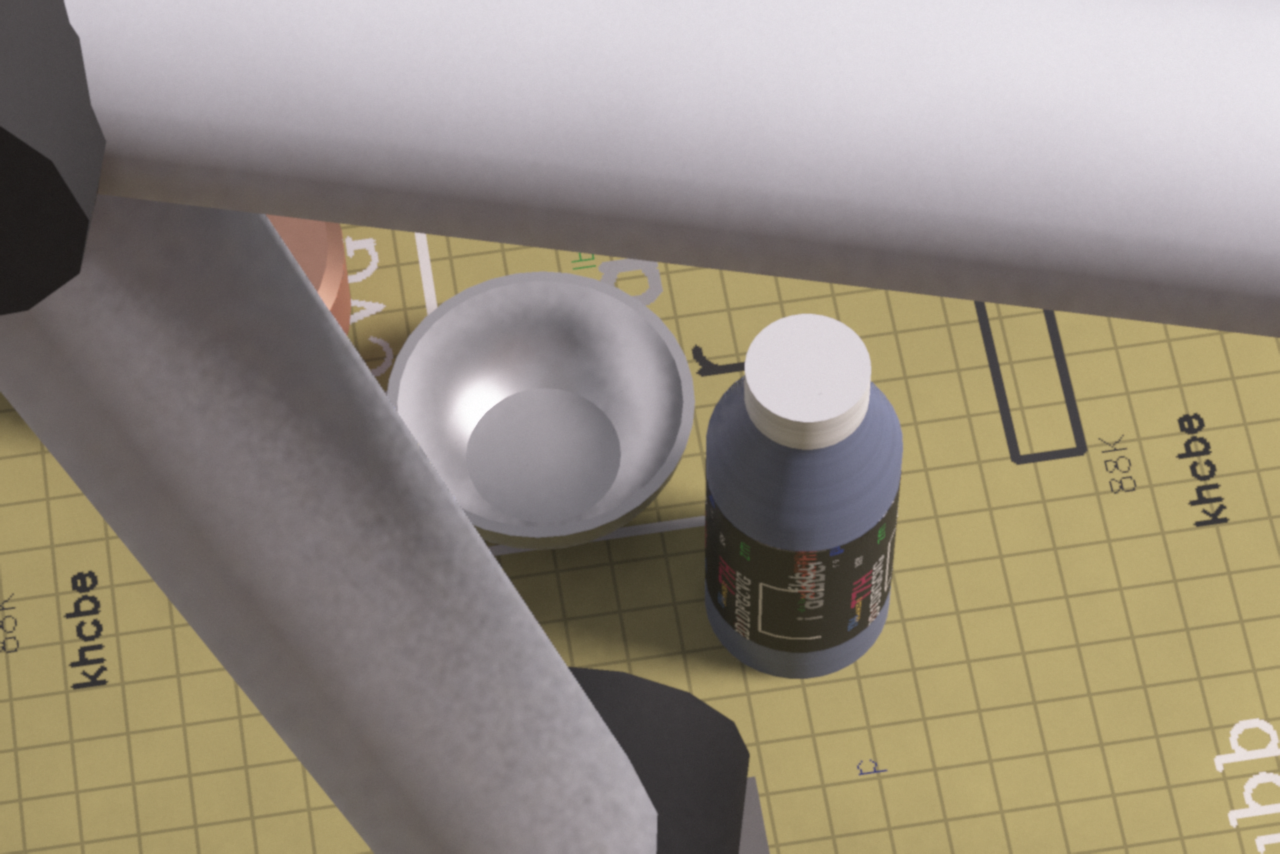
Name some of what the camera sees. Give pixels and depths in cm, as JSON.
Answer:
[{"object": "bottle", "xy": [801, 502], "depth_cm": 102.2}]

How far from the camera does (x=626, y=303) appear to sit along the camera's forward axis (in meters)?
1.12

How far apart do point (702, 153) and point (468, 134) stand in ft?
0.11

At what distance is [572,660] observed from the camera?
109.9 cm

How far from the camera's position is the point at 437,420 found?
1.12 m

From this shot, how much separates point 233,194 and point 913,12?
0.327ft

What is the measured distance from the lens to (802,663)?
108.8 cm

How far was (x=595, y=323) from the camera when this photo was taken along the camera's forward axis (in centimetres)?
112.8

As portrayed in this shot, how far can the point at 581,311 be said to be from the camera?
3.698 ft

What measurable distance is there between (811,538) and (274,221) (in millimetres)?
188

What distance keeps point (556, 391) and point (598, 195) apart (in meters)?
0.54

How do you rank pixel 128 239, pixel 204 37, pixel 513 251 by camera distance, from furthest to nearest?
pixel 513 251 → pixel 128 239 → pixel 204 37

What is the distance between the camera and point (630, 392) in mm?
1128

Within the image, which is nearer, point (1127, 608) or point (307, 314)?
point (307, 314)

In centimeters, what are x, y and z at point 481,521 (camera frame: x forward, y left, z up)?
(108.4, 4.1, -2.4)

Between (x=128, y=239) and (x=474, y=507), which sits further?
(x=474, y=507)

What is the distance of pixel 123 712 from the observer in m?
1.09

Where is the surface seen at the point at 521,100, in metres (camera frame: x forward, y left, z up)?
(0.589, 0.016, 0.045)
